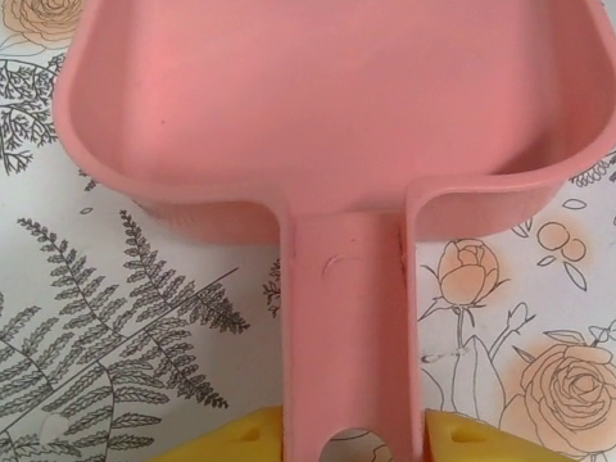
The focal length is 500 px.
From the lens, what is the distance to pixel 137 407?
0.398ft

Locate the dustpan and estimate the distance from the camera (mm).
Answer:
[343,86], 151 mm

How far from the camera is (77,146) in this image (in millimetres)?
113

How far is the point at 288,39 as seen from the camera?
0.159 meters

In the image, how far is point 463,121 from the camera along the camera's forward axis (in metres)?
0.143

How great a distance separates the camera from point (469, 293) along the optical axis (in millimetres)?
126

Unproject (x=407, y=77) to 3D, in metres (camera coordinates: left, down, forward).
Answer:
(-0.030, -0.046, 0.150)

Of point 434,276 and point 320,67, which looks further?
point 320,67

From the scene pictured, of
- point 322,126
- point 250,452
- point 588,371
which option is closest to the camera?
point 250,452

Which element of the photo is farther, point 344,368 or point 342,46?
point 342,46

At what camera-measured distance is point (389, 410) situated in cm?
8.6

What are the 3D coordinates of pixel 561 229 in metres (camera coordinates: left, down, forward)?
(-0.069, -0.001, 0.131)

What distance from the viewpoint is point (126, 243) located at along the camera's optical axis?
139mm

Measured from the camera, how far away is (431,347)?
0.121 meters

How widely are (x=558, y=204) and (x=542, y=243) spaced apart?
1.3 cm

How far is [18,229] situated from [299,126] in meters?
0.083

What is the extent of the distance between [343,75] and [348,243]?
73 millimetres

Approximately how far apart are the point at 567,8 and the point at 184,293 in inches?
5.23
